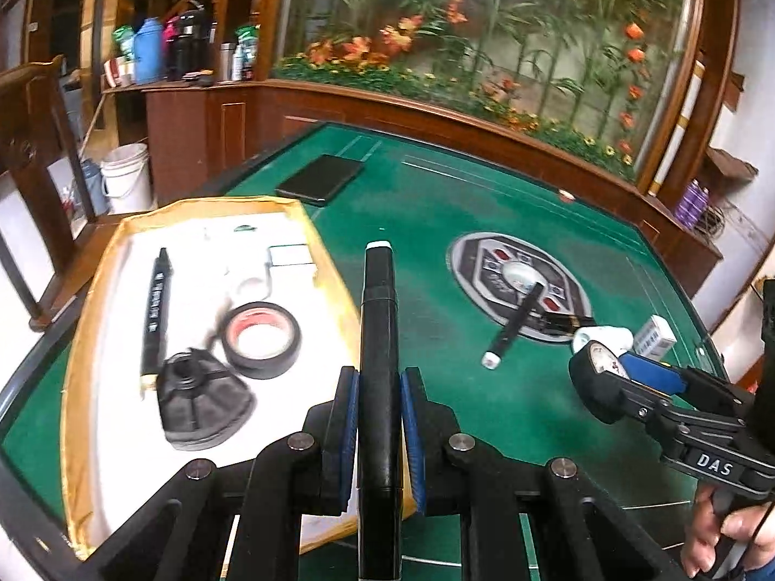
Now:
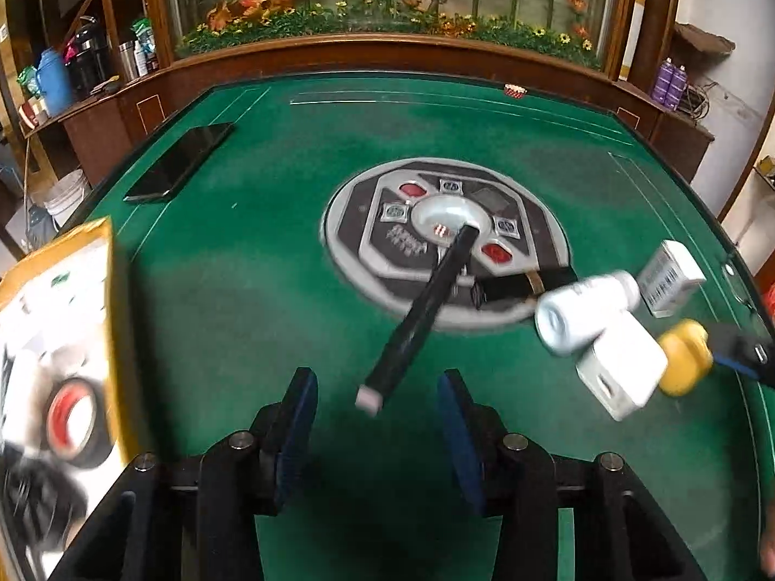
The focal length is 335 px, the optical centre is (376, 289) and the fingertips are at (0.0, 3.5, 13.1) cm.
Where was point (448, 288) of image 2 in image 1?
[527, 315]
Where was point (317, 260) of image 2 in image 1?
[448, 280]
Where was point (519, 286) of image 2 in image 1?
[566, 321]
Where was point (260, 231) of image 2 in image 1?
[405, 252]
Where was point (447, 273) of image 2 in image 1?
[527, 305]
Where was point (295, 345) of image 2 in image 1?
[440, 325]
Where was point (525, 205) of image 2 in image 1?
[567, 281]
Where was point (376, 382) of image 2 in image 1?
[494, 352]
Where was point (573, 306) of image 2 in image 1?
[596, 335]
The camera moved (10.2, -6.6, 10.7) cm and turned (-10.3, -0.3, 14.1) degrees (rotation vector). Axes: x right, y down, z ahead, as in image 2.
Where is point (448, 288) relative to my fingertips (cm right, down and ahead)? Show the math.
In image 1: (527, 315)
Lens distortion: too large to triangulate
Estimated depth ≈ 19.8 cm
Right of the camera = (x - centre x) × depth / focal length = (448 - 376) × 19.8 / 335 = 4.3 cm
Down from the camera = (y - centre y) × depth / focal length = (288 - 289) × 19.8 / 335 = -0.1 cm
From the fingertips = (right, down, depth) - fingertips = (4.3, -0.1, 19.8) - (0.0, 3.5, 13.1) = (4.3, -3.6, 6.7) cm
If I closed now, would that point be between the fingertips? no
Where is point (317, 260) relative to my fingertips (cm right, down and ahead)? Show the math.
In image 1: (448, 280)
Lens distortion: small
Corrected for the turn = (448, 280) rotated by (10.3, 0.3, -14.1) degrees = (440, 201)
Parallax in x = 440 - 317 = 123 px
Pixels from centre = 440 - 376 = 64 px
Depth = (focal length × move right - pixels from centre × move ahead) / parallax = (335 × 10.2 - 64 × 10.7) / 123 = (3417 - 684.8) / 123 = 2732.2 / 123 = 22.2 cm
Right of the camera = (x - centre x) × depth / focal length = (317 - 376) × 22.2 / 335 = -3.9 cm
Down from the camera = (y - centre y) × depth / focal length = (260 - 289) × 22.2 / 335 = -1.9 cm
From the fingertips = (right, down, depth) - fingertips = (-3.9, -1.9, 22.2) - (0.0, 3.5, 13.1) = (-3.9, -5.4, 9.1) cm
If I closed now, would that point be between the fingertips? no
